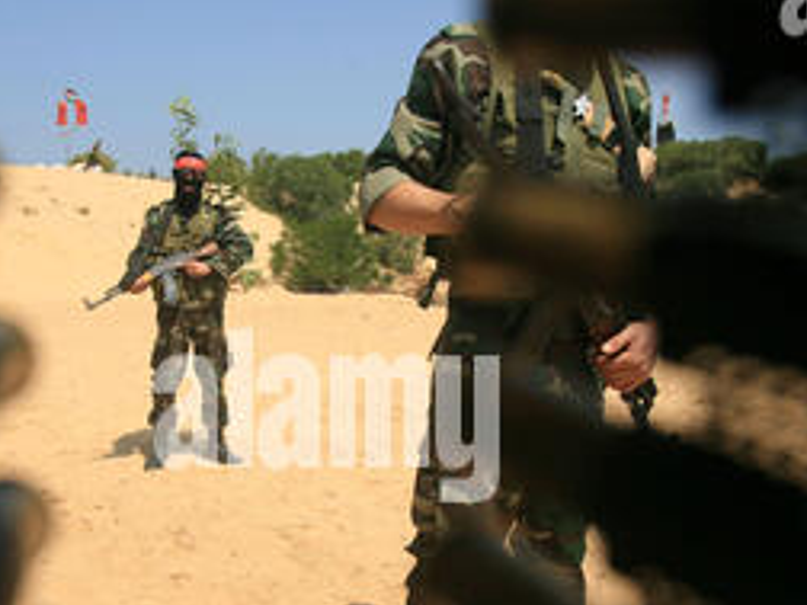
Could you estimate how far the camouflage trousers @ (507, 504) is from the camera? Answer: Approximately 1.96 meters.
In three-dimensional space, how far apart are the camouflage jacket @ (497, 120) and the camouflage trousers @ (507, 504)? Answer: Approximately 0.71 meters.
